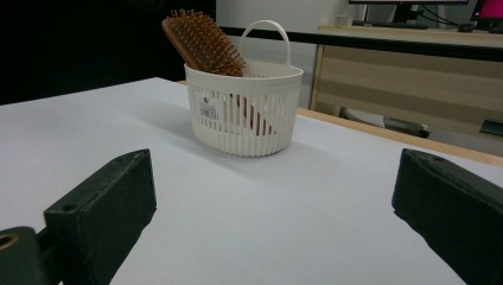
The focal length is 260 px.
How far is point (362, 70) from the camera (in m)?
1.340
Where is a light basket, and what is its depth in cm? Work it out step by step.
Position in the image: (246, 112)
Opposite edges: (189, 97), (301, 83)
Span in the image = sqrt((301 - 189)**2 + (97 - 83)**2) = 113 px
Actual span ~ 14.2 cm
Distance from the camera = focal length * actual span / span in the image = 260 * 14.2 / 113 = 32.7 cm
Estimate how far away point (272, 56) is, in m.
1.604
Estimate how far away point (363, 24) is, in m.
1.400
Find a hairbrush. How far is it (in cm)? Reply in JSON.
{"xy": [202, 40], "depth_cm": 35.3}
